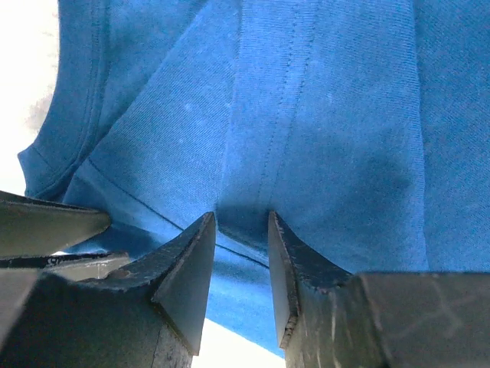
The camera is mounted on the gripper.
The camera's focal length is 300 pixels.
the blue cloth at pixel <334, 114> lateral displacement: 37 millimetres right.
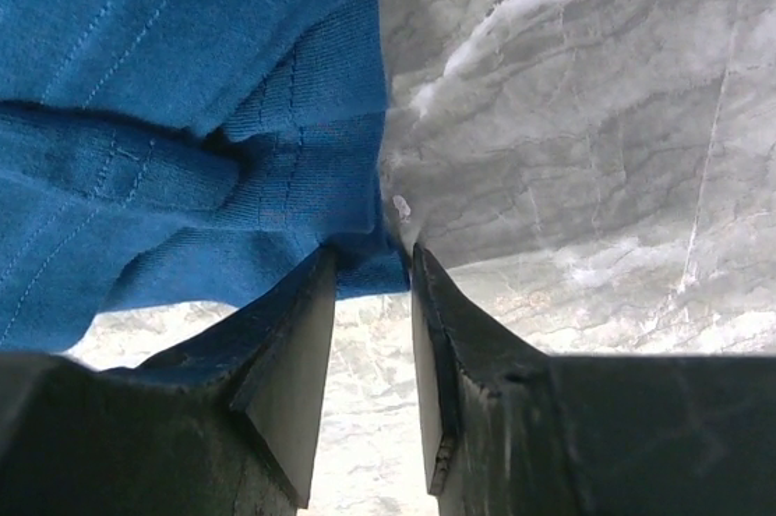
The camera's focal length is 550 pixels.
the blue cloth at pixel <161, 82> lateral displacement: 33 millimetres left.
